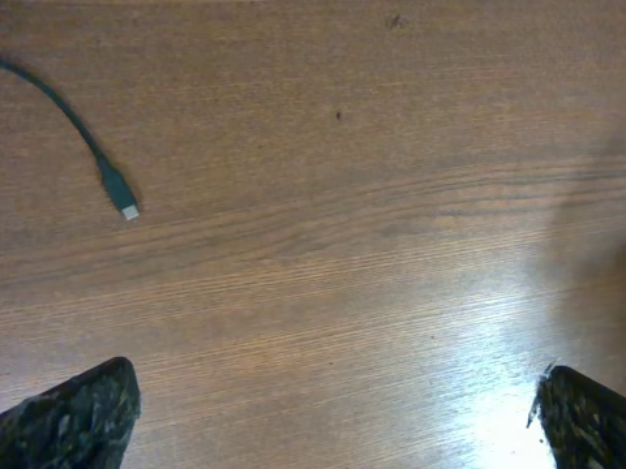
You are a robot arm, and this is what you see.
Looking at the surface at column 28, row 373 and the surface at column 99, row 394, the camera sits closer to the surface at column 99, row 394.
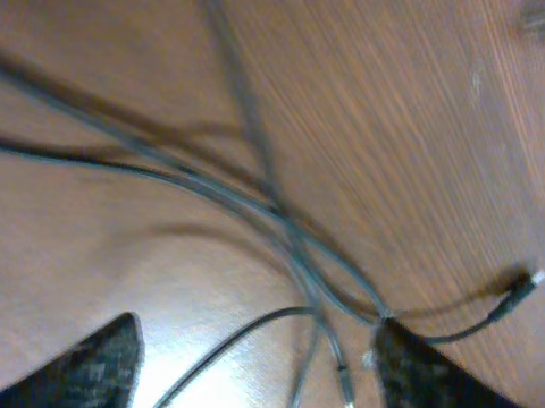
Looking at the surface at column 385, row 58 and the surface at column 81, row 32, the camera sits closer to the surface at column 81, row 32.
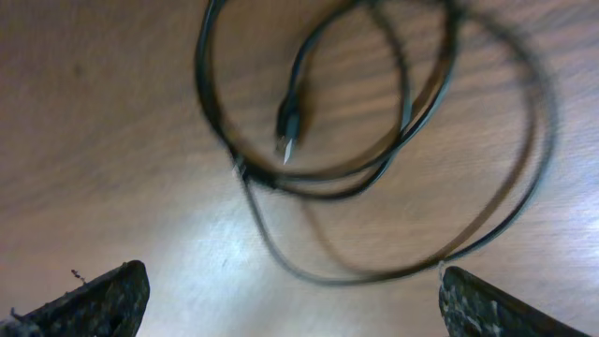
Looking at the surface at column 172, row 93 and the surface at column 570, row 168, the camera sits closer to the surface at column 570, row 168.
